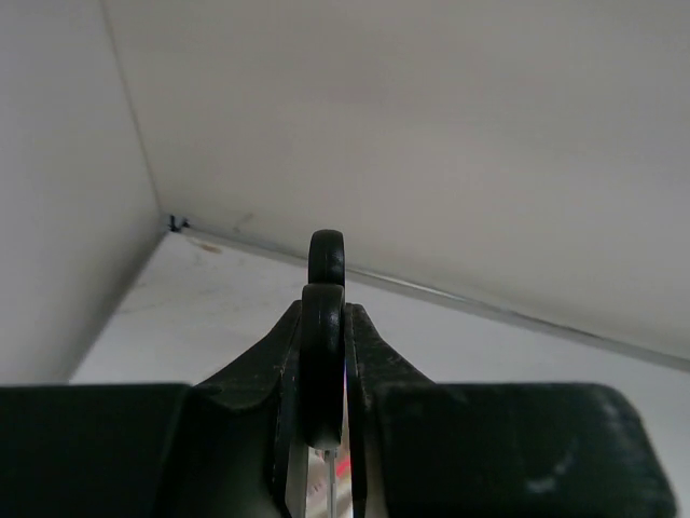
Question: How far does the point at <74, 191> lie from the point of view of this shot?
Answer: about 0.392 meters

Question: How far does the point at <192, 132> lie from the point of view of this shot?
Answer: about 0.460 meters

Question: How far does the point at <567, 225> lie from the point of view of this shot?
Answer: about 0.453 meters

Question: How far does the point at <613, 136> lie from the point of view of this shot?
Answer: about 0.371 meters

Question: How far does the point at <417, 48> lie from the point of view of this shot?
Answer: about 0.349 meters

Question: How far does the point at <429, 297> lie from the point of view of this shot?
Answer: about 0.554 meters

